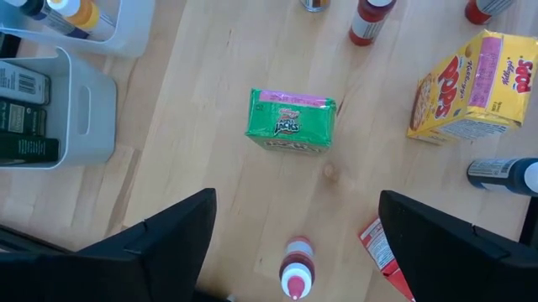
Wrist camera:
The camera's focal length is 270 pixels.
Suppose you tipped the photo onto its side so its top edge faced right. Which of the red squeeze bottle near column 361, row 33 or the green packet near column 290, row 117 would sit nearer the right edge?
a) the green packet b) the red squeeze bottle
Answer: b
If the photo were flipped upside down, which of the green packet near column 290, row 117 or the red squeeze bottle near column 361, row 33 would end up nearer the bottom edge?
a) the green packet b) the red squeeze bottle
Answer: b
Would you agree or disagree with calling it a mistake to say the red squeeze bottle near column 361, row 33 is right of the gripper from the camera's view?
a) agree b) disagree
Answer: b
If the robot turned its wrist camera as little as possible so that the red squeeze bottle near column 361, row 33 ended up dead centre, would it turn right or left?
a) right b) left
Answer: a
